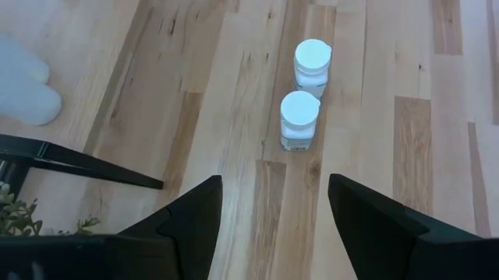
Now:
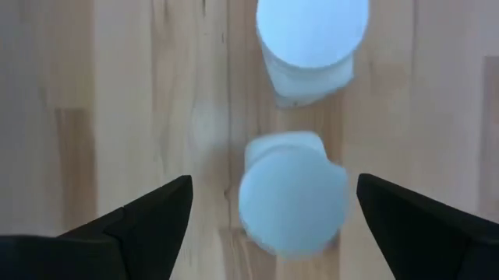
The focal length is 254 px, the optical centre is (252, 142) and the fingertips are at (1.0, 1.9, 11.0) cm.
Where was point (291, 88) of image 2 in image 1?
[304, 81]
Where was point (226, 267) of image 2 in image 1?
[256, 182]
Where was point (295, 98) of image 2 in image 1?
[306, 87]
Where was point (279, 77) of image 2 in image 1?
[300, 76]
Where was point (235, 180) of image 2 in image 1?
[269, 136]
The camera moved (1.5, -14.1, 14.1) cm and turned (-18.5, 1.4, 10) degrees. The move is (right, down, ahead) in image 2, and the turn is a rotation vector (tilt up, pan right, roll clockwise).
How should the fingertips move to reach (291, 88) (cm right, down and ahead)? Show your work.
Same point in image 1: (304, 81)
Lens distortion: small
Corrected for the turn = (304, 81) rotated by (18.5, -1.4, -10) degrees = (284, -25)
Shift in y = -25 - 88 = -113 px
Pixels from centre = -25 - 142 = -167 px
Depth = (focal length * move down - pixels from centre * move ahead) / shift = (254 * (-14.1) - (-167) * 14.1) / (-113) = (-3581.4 - (-2354.7)) / (-113) = -1226.7 / (-113) = 10.9 cm
Right of the camera = (x - centre x) * depth / focal length = (291 - 252) * 10.9 / 254 = 1.7 cm
Down from the camera = (y - centre y) * depth / focal length = (88 - 142) * 10.9 / 254 = -2.3 cm
From the fingertips = (right, down, depth) - fingertips = (1.7, -2.3, 10.9) - (1.0, 1.9, 11.0) = (0.7, -4.2, -0.1) cm
Between the fingers? no
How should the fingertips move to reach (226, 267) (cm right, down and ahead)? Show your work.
Same point in image 1: (256, 182)
Lens distortion: small
Corrected for the turn = (256, 182) rotated by (18.5, -1.4, -10) degrees = (249, 99)
Shift in y = 99 - 267 = -168 px
Pixels from centre = 99 - 142 = -43 px
Depth = (focal length * move down - pixels from centre * move ahead) / shift = (254 * (-14.1) - (-43) * 14.1) / (-168) = (-3581.4 - (-606.3)) / (-168) = -2975.1 / (-168) = 17.7 cm
Right of the camera = (x - centre x) * depth / focal length = (226 - 252) * 17.7 / 254 = -1.8 cm
Down from the camera = (y - centre y) * depth / focal length = (267 - 142) * 17.7 / 254 = 8.7 cm
From the fingertips = (right, down, depth) - fingertips = (-1.8, 8.7, 17.7) - (1.0, 1.9, 11.0) = (-2.8, 6.8, 6.7) cm
Between the fingers? no
